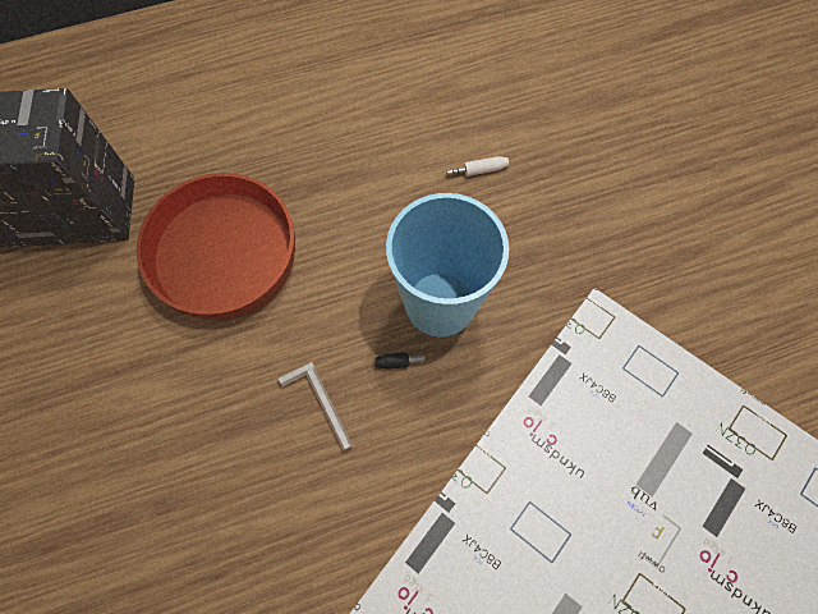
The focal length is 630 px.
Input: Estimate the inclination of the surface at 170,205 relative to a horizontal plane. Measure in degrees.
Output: 82 deg
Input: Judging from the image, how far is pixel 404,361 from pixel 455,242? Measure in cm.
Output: 8.2 cm
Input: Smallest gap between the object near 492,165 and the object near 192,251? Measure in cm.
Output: 11.7 cm
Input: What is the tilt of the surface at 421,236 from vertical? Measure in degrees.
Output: 7 deg
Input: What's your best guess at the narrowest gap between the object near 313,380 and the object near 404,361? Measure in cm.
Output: 3.5 cm
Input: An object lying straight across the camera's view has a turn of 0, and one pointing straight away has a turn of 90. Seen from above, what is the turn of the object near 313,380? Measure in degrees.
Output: 62 deg
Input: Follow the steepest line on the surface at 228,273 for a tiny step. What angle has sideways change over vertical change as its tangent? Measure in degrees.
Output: 90 deg
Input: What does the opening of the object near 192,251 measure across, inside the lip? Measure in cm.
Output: 9.8 cm
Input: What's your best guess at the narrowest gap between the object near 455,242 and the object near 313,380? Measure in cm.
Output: 6.9 cm
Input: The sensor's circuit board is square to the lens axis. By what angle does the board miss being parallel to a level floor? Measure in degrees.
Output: 21 deg
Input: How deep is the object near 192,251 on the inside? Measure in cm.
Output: 2.0 cm
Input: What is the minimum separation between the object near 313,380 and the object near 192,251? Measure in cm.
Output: 4.8 cm
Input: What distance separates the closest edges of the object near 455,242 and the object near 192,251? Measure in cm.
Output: 7.5 cm
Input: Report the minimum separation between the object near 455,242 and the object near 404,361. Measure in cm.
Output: 1.5 cm
